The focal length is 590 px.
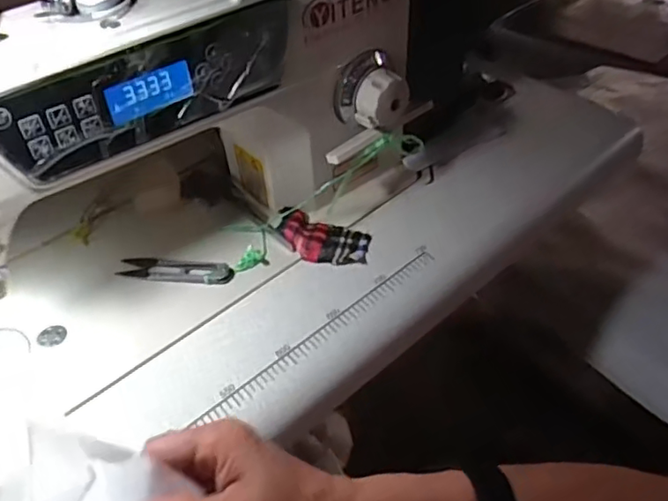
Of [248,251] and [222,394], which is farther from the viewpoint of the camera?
[248,251]

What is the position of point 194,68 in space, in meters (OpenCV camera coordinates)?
(-0.089, -0.116, 0.373)

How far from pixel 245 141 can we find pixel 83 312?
0.192 m

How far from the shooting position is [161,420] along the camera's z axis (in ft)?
1.310

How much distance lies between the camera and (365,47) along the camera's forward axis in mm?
465

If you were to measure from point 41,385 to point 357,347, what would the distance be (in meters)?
0.225

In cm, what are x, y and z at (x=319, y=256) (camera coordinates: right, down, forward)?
(-1.2, 0.5, 48.9)

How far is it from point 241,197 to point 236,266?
80mm

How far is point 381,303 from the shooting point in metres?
0.456

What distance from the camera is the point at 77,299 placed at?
1.583ft

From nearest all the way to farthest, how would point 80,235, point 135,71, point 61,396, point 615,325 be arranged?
point 135,71, point 61,396, point 80,235, point 615,325

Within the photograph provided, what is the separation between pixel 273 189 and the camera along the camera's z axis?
506mm

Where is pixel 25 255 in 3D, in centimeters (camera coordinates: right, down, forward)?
(-26.5, 0.4, 50.1)

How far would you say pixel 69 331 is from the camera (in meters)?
0.459

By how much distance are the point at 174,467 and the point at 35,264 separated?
10.78 inches

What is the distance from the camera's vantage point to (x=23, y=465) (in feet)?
1.187

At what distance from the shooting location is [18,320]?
0.460m

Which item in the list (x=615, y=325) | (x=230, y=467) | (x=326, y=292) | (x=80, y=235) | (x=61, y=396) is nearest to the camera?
(x=230, y=467)

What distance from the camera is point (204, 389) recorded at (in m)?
0.414

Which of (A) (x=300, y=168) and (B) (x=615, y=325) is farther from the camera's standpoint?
(B) (x=615, y=325)

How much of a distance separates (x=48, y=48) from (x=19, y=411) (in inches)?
9.23

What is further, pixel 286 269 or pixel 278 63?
pixel 286 269

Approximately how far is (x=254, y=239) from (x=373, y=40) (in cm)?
19.2
